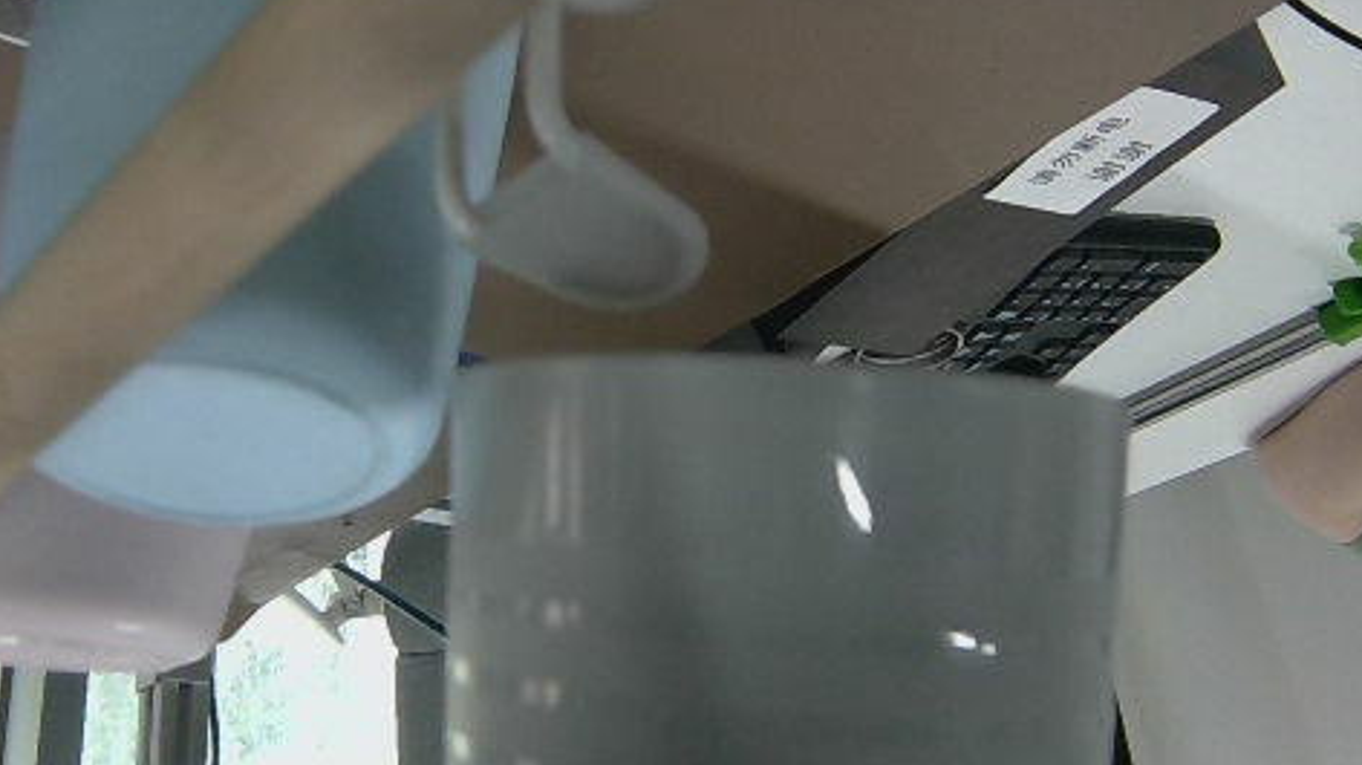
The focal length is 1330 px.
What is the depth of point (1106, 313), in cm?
75.8
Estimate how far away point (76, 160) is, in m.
0.163
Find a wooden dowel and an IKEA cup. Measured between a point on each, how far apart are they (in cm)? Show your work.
Wooden dowel: pixel (232, 186), depth ≈ 9.7 cm
IKEA cup: pixel (783, 650), depth ≈ 10.4 cm
Gap across the image ≈ 5.5 cm
Depth gap = 10.4 - 9.7 = 0.7 cm
Total distance = sqrt(gap across the image^2 + depth gap^2) = sqrt(5.5^2 + 0.7^2) = 5.5 cm
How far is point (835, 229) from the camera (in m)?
0.465
